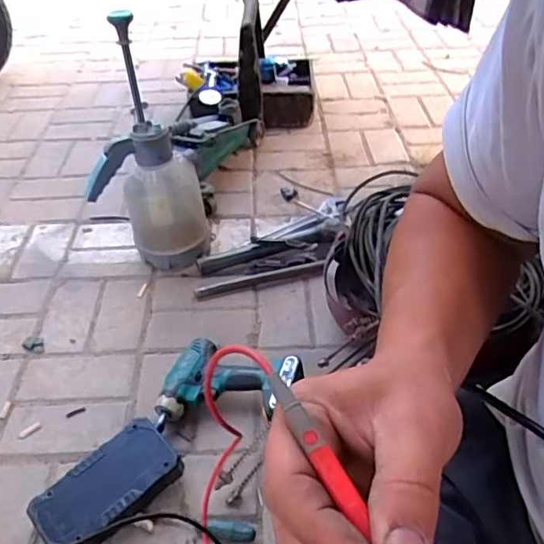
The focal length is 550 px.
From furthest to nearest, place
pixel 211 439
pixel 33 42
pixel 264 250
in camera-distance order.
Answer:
pixel 33 42
pixel 264 250
pixel 211 439

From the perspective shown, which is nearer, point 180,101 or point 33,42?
point 180,101

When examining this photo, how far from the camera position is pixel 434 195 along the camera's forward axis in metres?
0.419

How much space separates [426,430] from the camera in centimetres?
20.9

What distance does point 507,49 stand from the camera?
0.289m

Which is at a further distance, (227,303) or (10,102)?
(10,102)

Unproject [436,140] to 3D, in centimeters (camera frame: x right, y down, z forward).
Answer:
(42.1, -33.8, 144.9)

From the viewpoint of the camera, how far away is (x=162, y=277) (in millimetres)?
1080

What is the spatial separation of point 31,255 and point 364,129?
0.915m

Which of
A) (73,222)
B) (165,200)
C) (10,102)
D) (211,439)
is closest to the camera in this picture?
(211,439)

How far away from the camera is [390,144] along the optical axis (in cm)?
146.1

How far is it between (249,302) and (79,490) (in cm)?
44.7

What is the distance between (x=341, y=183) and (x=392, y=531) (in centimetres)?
118.9

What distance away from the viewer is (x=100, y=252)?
113.6cm

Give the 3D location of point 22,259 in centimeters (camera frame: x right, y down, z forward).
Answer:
(-51.6, -2.6, 111.7)

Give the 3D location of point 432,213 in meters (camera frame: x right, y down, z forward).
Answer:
(0.114, -0.041, 0.399)

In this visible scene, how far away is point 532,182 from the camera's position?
0.322m

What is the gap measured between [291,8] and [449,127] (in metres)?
1.909

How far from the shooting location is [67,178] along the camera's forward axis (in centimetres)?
135.4

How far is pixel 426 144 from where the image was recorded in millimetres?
1423

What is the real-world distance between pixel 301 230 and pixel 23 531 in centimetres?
74.0

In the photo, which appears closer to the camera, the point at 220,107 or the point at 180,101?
the point at 220,107

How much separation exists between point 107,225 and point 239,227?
29.1cm
